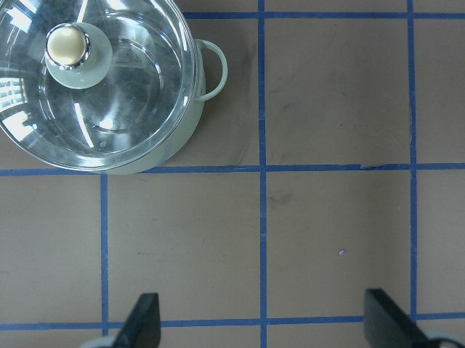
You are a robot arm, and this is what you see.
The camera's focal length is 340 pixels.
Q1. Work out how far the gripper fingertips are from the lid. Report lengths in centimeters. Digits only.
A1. 36.5

